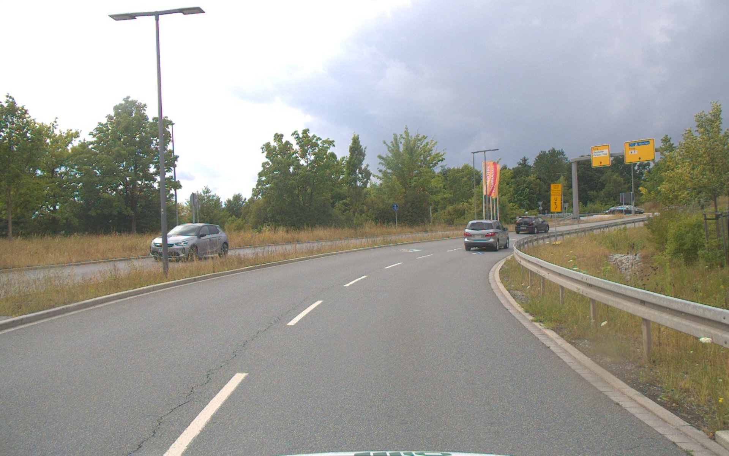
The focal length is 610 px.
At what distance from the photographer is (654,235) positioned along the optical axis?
29.4m

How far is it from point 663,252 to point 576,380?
2084 cm

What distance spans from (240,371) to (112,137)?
40019 mm

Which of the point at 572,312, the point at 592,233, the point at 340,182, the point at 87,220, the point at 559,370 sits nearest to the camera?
the point at 559,370

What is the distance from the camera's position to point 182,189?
4548cm

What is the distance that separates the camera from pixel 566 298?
1192 cm

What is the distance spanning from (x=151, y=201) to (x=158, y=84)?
32070 mm

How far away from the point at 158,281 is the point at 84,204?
1374 inches

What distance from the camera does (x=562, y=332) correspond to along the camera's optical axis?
8908 millimetres

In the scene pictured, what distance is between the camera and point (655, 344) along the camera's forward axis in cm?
706

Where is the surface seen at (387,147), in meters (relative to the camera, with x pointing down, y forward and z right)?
(-7.88, 65.73, 1.82)

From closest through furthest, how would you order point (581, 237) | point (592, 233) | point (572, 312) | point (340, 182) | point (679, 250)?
1. point (572, 312)
2. point (679, 250)
3. point (581, 237)
4. point (592, 233)
5. point (340, 182)

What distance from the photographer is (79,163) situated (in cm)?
4120

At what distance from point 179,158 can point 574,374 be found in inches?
1664

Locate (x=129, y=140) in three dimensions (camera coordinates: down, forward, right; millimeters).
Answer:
(-5518, 42210, -16594)

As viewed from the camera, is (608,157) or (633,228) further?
(608,157)

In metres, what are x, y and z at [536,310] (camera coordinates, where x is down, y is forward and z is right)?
(1.42, 10.62, 2.88)

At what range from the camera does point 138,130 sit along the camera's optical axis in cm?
4348

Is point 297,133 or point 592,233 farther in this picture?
point 297,133

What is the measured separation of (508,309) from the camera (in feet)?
37.5

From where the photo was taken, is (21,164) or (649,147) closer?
(21,164)

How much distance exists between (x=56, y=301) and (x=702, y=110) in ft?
66.9

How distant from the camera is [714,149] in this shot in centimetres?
2073
